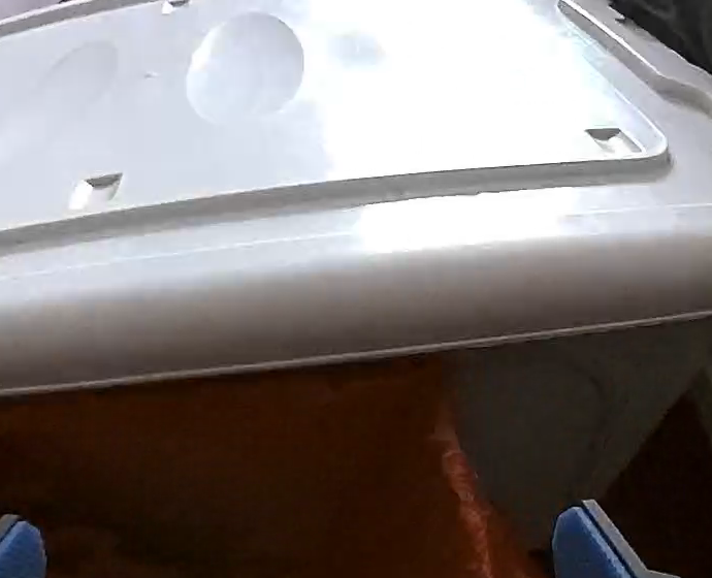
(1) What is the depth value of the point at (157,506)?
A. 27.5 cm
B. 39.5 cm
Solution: A. 27.5 cm
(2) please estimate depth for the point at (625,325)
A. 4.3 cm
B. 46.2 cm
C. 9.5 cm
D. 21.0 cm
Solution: D. 21.0 cm
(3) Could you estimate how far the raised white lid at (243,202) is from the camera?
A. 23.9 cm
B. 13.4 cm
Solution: A. 23.9 cm
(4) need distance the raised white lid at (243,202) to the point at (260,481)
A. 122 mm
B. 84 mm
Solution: A. 122 mm
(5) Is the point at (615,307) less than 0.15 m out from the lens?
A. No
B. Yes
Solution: A. No
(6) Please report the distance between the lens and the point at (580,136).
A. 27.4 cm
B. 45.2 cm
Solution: A. 27.4 cm
